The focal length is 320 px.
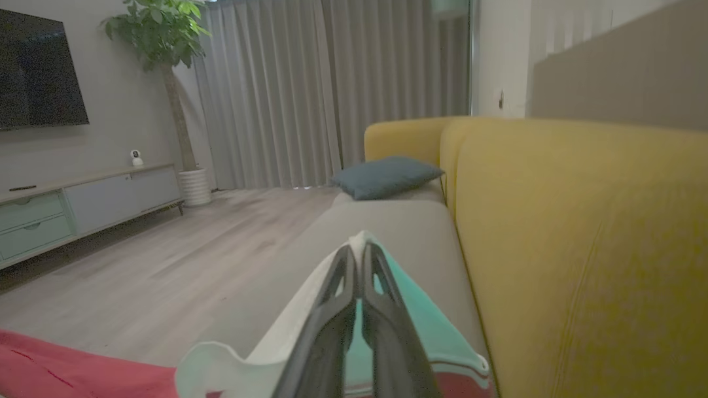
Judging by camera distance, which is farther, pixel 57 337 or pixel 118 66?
pixel 118 66

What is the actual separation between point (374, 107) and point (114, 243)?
2695 millimetres

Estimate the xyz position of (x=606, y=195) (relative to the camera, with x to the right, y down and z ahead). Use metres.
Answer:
(0.245, -0.004, 0.308)

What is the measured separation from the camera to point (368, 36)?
3.440 meters

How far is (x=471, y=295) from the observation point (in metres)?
0.682

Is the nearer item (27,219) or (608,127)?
(608,127)

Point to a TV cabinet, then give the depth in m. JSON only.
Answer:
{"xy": [55, 213], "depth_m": 1.952}

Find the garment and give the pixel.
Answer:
(55,373)

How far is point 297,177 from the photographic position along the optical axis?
3905 millimetres

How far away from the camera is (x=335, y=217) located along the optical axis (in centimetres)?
125.2

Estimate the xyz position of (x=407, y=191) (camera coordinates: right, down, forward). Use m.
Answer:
(0.266, -0.037, 1.620)

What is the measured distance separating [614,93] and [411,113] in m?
2.786

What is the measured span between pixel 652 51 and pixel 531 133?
33.6 centimetres

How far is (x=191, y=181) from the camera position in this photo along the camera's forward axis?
3.245 m

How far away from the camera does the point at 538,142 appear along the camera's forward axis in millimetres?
537

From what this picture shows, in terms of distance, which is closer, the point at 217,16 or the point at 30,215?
the point at 30,215

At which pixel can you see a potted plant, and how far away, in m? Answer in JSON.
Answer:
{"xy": [162, 39], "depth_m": 2.952}

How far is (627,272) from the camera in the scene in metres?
0.285

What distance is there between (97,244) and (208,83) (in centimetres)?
227.0

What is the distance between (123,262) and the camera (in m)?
1.963
